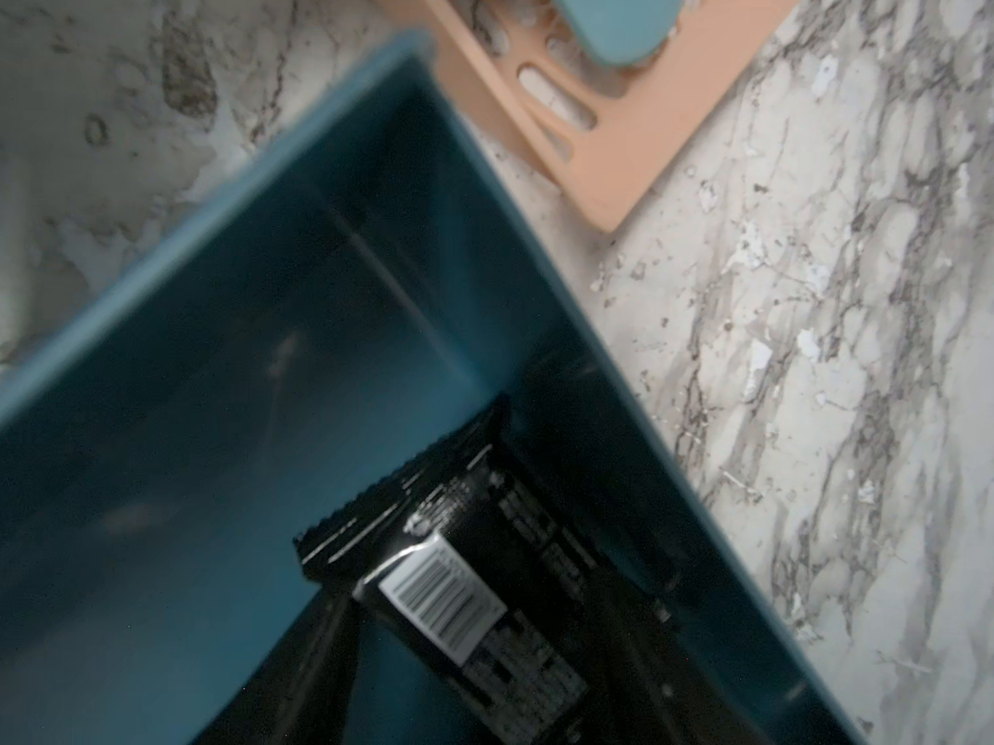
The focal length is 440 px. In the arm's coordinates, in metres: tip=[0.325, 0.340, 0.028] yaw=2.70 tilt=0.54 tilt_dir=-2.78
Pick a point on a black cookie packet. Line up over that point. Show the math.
Black cookie packet: pixel (469, 573)
Going straight down, the gripper lands at: (441, 564)
Gap right in the picture ≈ -0.001 m
Gap up in the picture ≈ 0.009 m, ignoring height (the point only appears below the landing spot because of the viewpoint)
Picture right, in the arm's axes = (cos(yaw), sin(yaw)) = (cos(2.70), sin(2.70)) = (-0.904, 0.427)
Picture up, in the arm's axes = (-sin(yaw), cos(yaw)) = (-0.427, -0.904)
Move = gap right × picture right + gap up × picture up = -0.001 × (-0.904, 0.427) + 0.009 × (-0.427, -0.904) = (-0.003, -0.009) m
New position = tip + move = (0.325, 0.340) + (-0.003, -0.009) = (0.322, 0.331) m
Distance to move = √((-0.003)² + (-0.009)²) = 0.009 m
Lined up before moving (within 0.02 m)? 0.009 < 0.02, so yes
